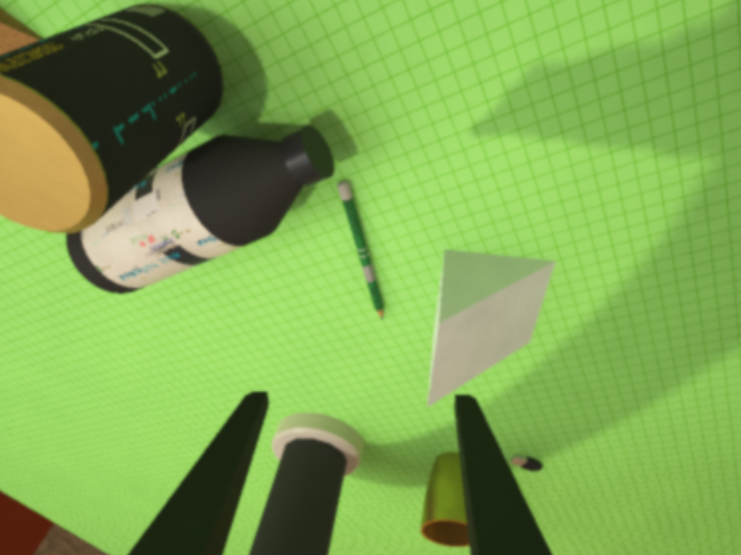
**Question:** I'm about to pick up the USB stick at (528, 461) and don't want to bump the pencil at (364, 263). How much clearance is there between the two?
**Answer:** 20.6 cm

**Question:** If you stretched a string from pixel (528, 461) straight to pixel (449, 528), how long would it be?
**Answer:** 9.9 cm

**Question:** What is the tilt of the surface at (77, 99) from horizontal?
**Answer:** 90°

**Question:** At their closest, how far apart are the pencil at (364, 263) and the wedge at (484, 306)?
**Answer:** 3.9 cm

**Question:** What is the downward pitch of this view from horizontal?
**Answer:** 49°

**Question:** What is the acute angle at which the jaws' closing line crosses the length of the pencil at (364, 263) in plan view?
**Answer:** 79°

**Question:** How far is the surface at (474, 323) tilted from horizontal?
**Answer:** 44°

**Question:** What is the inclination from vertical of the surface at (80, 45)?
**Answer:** 0°

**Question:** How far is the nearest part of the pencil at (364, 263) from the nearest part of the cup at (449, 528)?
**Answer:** 18.5 cm

